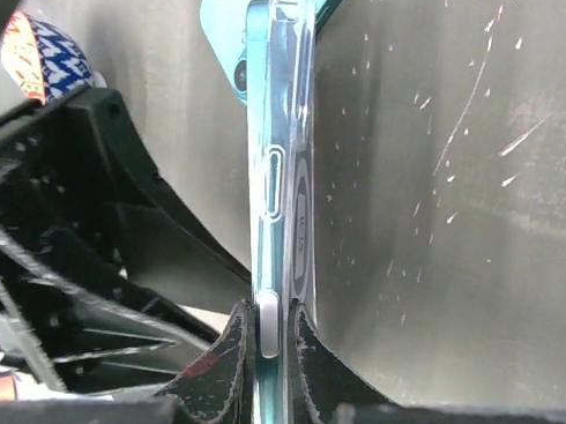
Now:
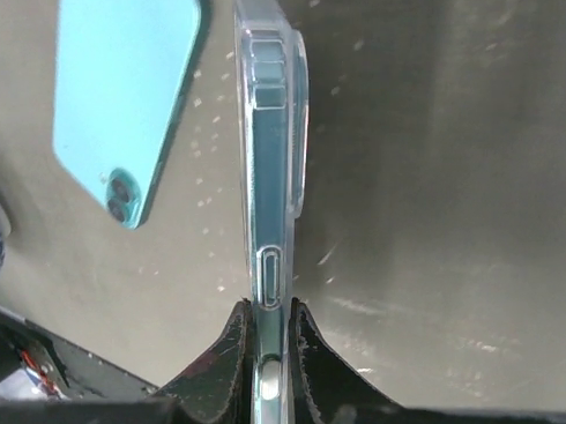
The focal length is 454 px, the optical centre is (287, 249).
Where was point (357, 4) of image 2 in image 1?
out of view
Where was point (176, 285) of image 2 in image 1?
hidden
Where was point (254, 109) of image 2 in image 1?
moved
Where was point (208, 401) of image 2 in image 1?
on the gripper
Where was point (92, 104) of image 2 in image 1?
out of view
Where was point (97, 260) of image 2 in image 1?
[185, 162]
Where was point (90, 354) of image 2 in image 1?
hidden
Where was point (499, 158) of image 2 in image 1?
out of view
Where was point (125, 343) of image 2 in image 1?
hidden
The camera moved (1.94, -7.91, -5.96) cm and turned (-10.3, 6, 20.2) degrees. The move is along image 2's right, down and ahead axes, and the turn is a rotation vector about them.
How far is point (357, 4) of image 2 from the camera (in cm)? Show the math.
In image 1: out of view, so can't triangulate
Depth by eye ~ 13.2 cm
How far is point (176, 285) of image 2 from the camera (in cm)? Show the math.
In image 1: hidden, so can't triangulate
Depth by eye ~ 27.6 cm
